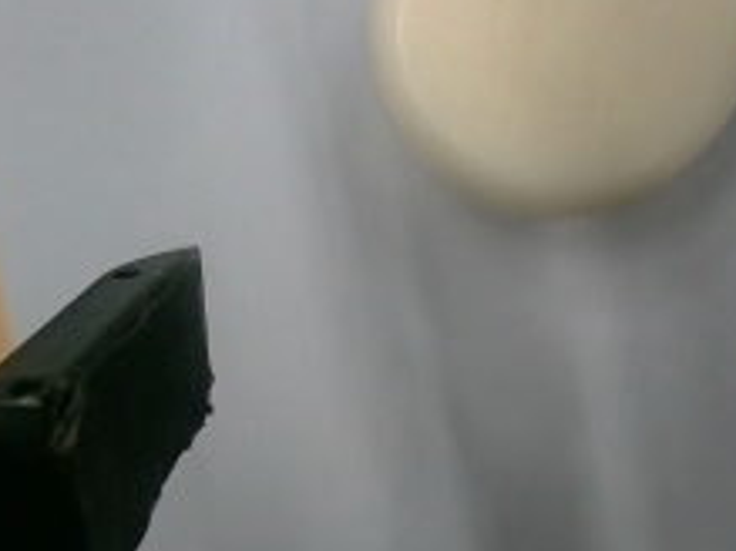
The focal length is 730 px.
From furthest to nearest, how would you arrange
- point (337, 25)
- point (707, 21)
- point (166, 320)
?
1. point (337, 25)
2. point (707, 21)
3. point (166, 320)

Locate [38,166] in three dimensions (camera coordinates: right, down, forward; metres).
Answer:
(-0.070, -0.024, 0.161)

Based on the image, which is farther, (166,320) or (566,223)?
(566,223)

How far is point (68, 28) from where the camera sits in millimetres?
156

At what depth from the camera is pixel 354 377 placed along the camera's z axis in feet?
0.53

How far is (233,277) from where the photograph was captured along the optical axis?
160mm

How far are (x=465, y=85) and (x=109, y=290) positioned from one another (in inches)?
2.49

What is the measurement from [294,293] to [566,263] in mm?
59

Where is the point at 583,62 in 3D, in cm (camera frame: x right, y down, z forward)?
(3.4, -3.4, 11.3)

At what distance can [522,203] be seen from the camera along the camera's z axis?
0.399ft

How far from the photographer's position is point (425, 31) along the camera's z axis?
117 mm

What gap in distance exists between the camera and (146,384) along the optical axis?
81 millimetres

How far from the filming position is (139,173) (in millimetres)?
159

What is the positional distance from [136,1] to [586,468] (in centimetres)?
13.9

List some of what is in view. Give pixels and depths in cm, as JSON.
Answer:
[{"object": "round cream soap bar", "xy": [566, 21], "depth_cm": 11.2}]

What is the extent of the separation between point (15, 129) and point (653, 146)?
13.0 cm

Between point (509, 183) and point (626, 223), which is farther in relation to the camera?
point (626, 223)

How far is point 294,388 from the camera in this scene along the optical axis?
0.533 feet
